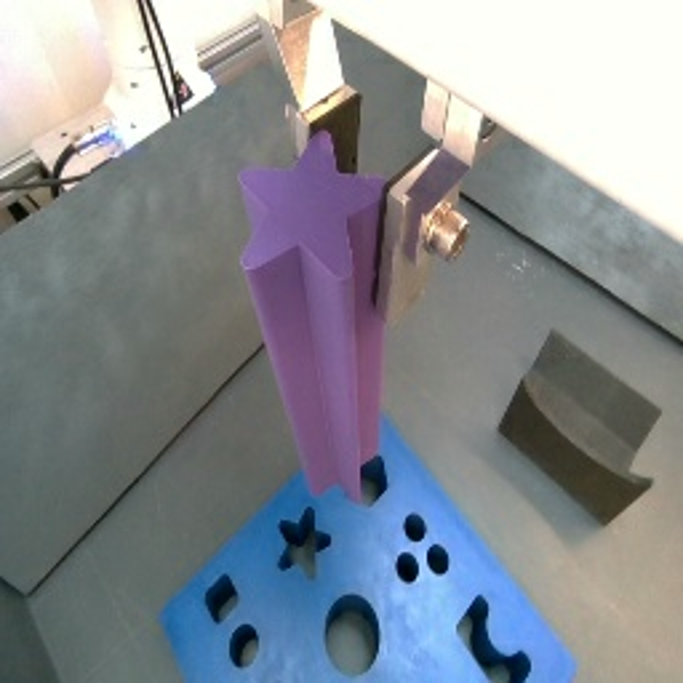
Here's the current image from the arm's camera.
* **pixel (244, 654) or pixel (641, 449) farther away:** Pixel (641, 449)
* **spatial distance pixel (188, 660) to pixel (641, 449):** 46.6 cm
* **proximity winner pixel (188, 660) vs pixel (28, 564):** Pixel (188, 660)
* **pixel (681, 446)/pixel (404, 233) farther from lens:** Pixel (681, 446)
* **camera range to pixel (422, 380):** 48.2 cm
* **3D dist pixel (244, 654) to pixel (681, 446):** 47.1 cm
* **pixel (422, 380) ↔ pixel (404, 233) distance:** 38.1 cm
